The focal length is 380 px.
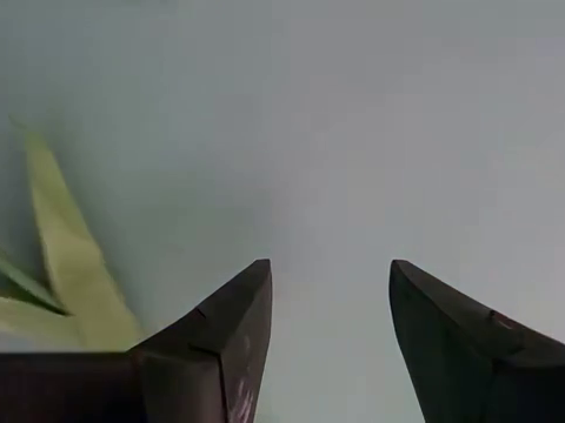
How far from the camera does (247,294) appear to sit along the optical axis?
8.1cm

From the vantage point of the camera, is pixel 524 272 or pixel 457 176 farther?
pixel 524 272

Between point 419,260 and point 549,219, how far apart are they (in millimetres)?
102

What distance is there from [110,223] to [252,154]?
66mm

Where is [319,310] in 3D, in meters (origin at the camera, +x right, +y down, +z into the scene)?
(0.019, 0.050, 0.192)

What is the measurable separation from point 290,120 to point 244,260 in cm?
6.7

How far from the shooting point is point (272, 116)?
172mm

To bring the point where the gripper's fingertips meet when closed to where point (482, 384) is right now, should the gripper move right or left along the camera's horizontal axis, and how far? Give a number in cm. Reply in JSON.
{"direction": "right", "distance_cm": 1.7}

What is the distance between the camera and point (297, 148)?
17.7cm

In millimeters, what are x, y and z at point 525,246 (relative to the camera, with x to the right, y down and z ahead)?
(154, 22, 234)

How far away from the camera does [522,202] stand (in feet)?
0.746

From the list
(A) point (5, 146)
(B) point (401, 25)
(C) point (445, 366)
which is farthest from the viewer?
(B) point (401, 25)

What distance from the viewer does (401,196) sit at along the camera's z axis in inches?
7.85

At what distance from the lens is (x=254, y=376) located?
3.39 inches

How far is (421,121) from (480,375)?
0.161 m

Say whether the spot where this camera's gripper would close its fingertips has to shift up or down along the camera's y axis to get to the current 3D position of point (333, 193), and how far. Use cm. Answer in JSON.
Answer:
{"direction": "up", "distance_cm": 2.8}

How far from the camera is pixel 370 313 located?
0.664 feet

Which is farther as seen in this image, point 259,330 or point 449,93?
point 449,93

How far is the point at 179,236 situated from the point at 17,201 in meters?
0.060

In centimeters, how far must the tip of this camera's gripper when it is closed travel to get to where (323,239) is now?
8.0

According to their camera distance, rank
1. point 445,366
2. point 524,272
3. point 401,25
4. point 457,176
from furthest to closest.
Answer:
point 524,272
point 457,176
point 401,25
point 445,366

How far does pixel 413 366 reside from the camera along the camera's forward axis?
87 mm

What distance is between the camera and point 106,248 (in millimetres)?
157

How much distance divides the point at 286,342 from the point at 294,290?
2.7 cm

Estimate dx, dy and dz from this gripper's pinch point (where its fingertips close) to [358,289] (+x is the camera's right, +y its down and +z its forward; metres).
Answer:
(0.025, 0.022, 0.089)

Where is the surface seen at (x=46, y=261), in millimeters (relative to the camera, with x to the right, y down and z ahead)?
(-86, 18, 141)
